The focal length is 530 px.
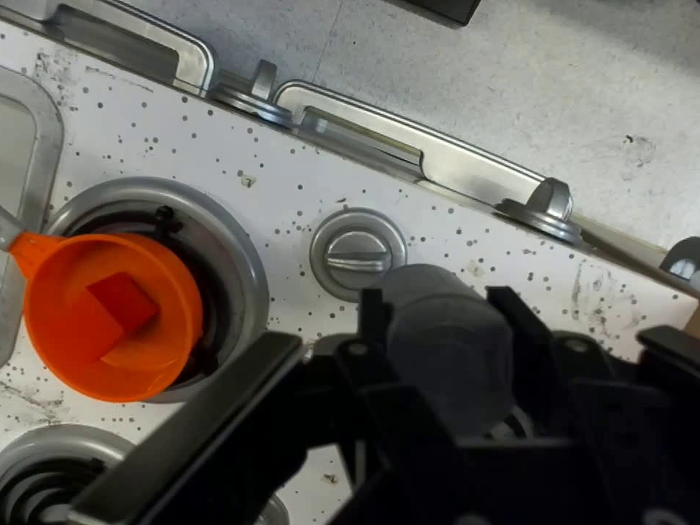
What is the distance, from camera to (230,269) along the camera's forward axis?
0.30 m

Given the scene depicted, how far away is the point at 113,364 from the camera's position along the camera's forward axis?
0.30 m

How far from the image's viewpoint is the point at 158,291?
291 mm

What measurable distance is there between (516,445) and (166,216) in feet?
0.80

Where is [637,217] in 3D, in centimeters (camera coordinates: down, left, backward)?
(-6.9, -44.5, -82.8)

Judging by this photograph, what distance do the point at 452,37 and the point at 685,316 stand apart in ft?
2.03

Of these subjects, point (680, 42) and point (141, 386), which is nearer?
point (141, 386)

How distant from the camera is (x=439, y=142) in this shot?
16.23 inches

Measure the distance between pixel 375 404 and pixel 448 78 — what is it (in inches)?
30.94

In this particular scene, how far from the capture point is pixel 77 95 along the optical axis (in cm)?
29.2

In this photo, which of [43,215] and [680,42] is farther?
[680,42]

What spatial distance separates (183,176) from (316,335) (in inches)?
4.65

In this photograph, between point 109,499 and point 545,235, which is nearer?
point 109,499

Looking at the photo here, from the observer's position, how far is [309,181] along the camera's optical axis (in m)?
0.29

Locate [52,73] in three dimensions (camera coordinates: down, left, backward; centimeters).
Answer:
(-10.3, 16.1, -29.0)

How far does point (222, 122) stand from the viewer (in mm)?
289

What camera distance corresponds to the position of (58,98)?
0.29 m
